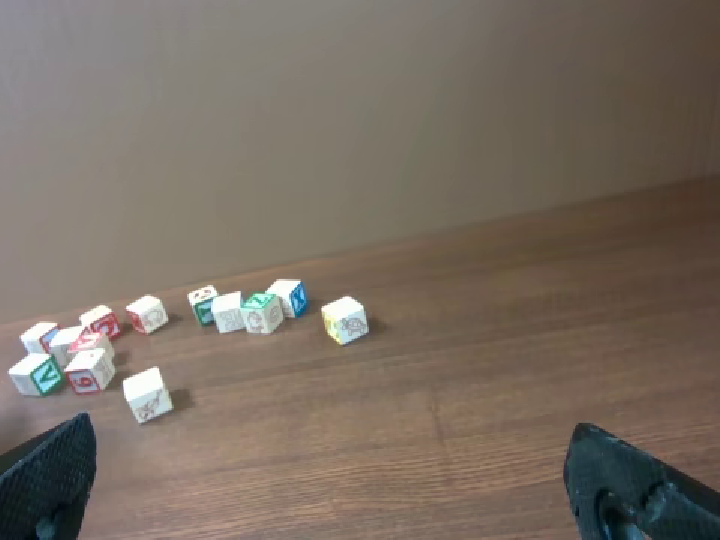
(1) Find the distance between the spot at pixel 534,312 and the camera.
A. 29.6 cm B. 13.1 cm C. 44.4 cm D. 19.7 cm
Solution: C.
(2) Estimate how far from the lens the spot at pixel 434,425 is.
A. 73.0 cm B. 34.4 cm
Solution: B.
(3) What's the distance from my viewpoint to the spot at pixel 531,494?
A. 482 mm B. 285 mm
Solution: B.
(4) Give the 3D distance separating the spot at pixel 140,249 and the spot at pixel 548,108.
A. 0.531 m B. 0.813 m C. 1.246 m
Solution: A.
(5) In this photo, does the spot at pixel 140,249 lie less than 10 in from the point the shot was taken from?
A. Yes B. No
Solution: B.
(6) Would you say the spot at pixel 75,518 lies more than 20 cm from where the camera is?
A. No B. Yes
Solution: A.
